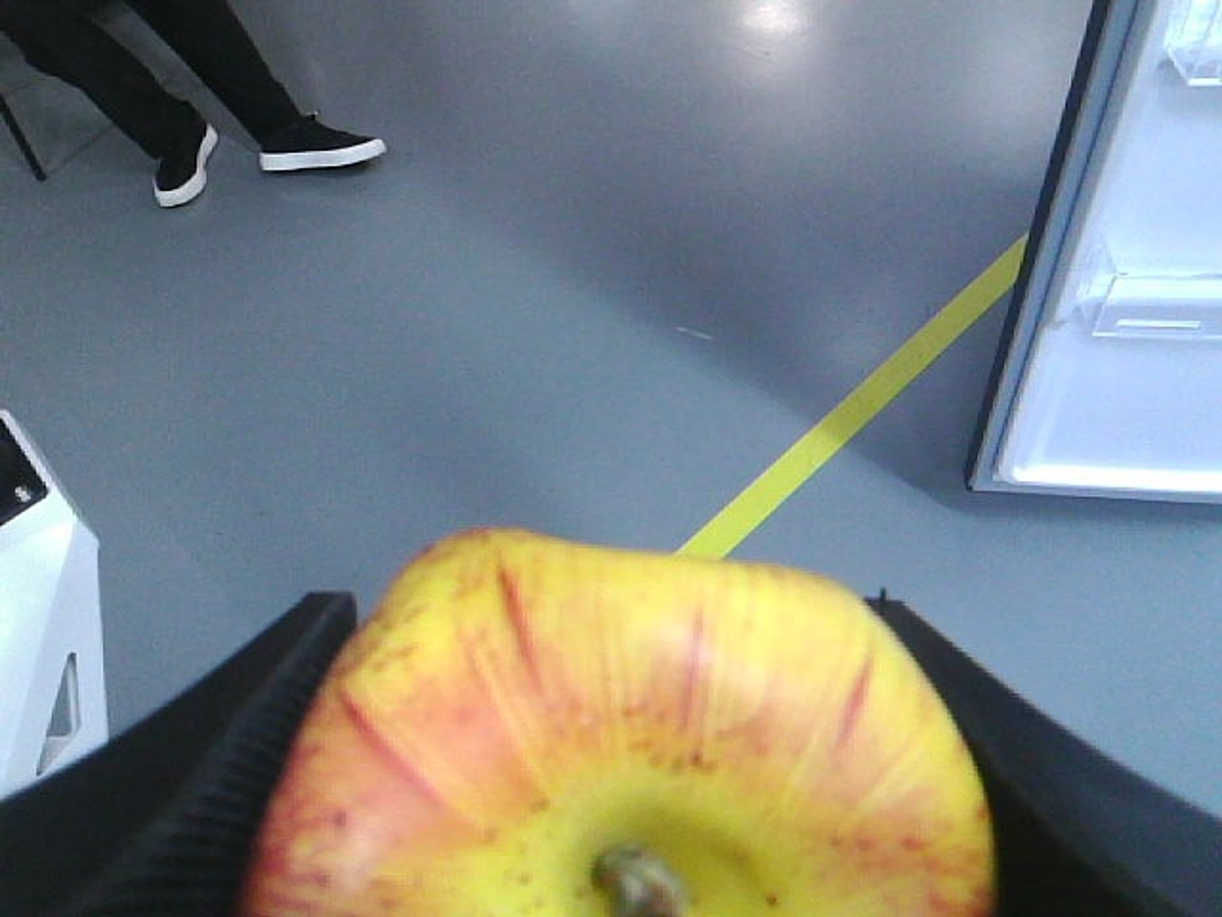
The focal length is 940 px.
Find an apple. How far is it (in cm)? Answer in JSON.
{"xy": [562, 726], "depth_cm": 8.1}
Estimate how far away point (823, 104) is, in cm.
203.5
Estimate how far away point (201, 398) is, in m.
1.651
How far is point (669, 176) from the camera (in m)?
1.926
